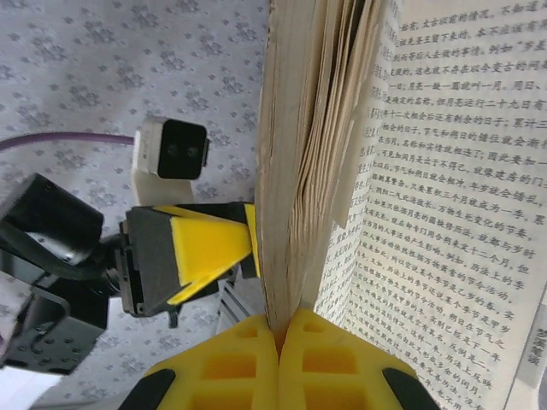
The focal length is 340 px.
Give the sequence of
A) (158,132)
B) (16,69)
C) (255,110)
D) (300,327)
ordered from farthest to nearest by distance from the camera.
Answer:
1. (255,110)
2. (16,69)
3. (158,132)
4. (300,327)

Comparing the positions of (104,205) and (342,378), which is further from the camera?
(104,205)

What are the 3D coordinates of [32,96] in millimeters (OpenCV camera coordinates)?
(-391, -174, 533)

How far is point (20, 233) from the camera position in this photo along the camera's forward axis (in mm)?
210

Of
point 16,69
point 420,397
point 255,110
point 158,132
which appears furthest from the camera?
point 255,110

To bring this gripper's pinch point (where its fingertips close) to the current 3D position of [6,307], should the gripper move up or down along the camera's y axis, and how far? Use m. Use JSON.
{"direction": "down", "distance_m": 0.118}

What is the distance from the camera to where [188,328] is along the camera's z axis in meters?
0.714

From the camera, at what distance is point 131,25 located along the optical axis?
1.894 ft

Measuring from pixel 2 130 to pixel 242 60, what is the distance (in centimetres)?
43.2

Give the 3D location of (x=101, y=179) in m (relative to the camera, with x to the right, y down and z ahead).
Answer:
(-0.311, -0.045, 0.594)

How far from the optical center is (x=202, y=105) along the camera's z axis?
2.150 feet

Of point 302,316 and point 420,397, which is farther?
point 302,316

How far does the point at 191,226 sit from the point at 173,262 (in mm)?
20

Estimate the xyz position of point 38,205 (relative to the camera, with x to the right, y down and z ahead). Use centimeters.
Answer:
(-15.4, 0.0, 21.6)

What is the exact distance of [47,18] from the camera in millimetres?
525

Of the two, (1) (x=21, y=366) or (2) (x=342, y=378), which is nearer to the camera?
(2) (x=342, y=378)

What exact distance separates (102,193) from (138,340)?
0.306 m

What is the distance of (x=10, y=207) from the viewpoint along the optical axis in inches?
8.20

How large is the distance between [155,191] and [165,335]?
0.573m

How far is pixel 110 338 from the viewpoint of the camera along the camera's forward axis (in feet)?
2.119

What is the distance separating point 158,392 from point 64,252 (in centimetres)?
21.2

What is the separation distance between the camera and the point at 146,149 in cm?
21.4

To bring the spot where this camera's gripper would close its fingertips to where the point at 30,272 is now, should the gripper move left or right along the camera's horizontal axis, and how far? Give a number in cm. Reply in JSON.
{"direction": "left", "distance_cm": 16.2}

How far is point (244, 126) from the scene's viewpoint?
70.4cm

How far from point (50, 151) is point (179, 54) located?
284 mm

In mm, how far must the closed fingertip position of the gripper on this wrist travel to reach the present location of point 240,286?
635

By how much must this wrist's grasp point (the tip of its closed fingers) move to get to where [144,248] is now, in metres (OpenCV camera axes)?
(-0.070, -0.013, 0.082)
